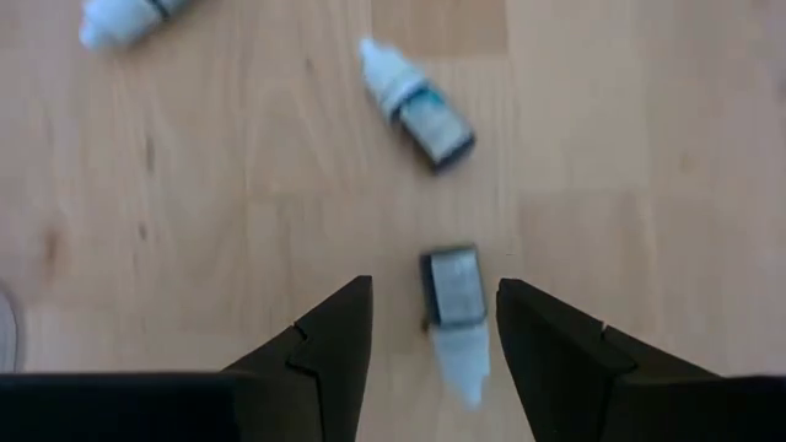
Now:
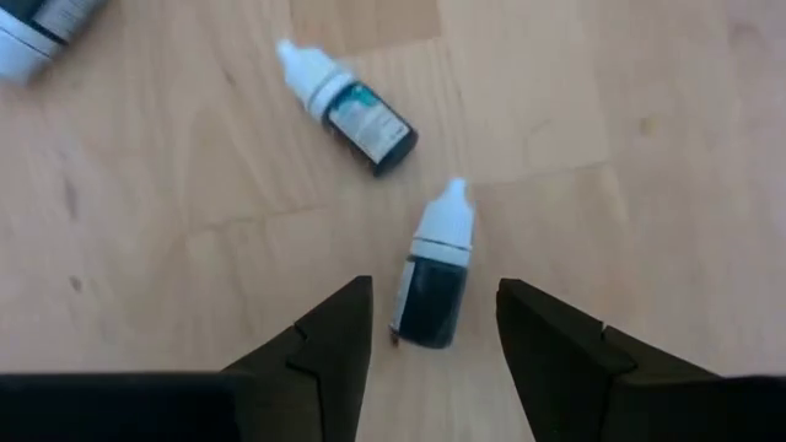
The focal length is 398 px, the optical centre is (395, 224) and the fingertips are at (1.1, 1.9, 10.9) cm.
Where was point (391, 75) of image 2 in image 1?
[456, 84]
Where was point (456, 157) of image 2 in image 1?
[506, 166]
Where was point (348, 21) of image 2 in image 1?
[423, 29]
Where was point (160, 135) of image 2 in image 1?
[237, 110]
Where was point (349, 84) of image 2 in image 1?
[421, 86]
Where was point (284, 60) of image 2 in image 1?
[364, 57]
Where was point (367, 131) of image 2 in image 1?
[433, 132]
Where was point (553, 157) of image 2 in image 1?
[593, 178]
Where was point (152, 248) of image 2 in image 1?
[216, 210]
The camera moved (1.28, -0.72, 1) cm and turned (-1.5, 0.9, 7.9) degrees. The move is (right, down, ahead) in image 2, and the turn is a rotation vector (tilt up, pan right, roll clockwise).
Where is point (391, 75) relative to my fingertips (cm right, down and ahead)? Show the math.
In image 1: (456, 84)
Lens distortion: small
With the camera's turn undone = (456, 84) rotated by (1.5, -0.9, -7.9) degrees = (430, 66)
Parallax in x = 430 - 391 = 39 px
Pixels from centre = 430 - 395 = 35 px
Depth = (focal length * move right - pixels from centre * move ahead) / parallax = (398 * 1.28 - 35 * 1) / 39 = (509.44 - 35) / 39 = 474.44 / 39 = 12.2 cm
Right of the camera = (x - centre x) * depth / focal length = (391 - 395) * 12.2 / 398 = -0.1 cm
Down from the camera = (y - centre y) * depth / focal length = (75 - 224) * 12.2 / 398 = -4.6 cm
Offset = (right, down, depth) - fingertips = (-0.1, -4.6, 12.2) - (1.1, 1.9, 10.9) = (-1.2, -6.5, 1.3) cm
Between the fingers? no
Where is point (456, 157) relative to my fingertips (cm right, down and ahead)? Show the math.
In image 1: (506, 166)
Lens distortion: small
With the camera's turn undone = (506, 166) rotated by (1.5, -0.9, -7.9) degrees = (490, 141)
Parallax in x = 490 - 456 = 34 px
Pixels from centre = 490 - 395 = 95 px
Depth = (focal length * move right - pixels from centre * move ahead) / parallax = (398 * 1.28 - 95 * 1) / 34 = (509.44 - 95) / 34 = 414.44 / 34 = 12.2 cm
Right of the camera = (x - centre x) * depth / focal length = (456 - 395) * 12.2 / 398 = 1.9 cm
Down from the camera = (y - centre y) * depth / focal length = (157 - 224) * 12.2 / 398 = -2.1 cm
Offset = (right, down, depth) - fingertips = (1.9, -2.1, 12.2) - (1.1, 1.9, 10.9) = (0.8, -4.0, 1.3) cm
Between the fingers? no
